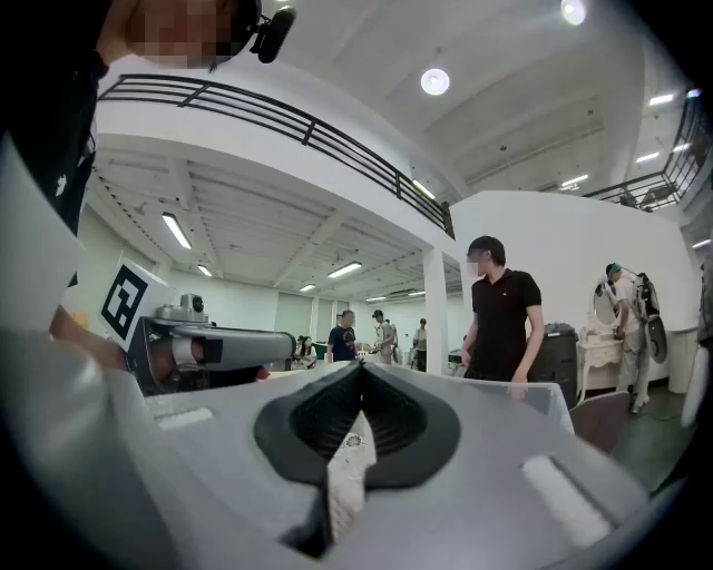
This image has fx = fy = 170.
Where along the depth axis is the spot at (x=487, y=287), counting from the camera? Maybe 89 cm.
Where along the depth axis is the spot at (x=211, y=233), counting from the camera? Maybe 247 cm.
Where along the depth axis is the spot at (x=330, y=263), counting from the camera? Maybe 391 cm.
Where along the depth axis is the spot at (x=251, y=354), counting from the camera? Maybe 12 cm.
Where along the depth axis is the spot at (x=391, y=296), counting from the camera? Maybe 573 cm.
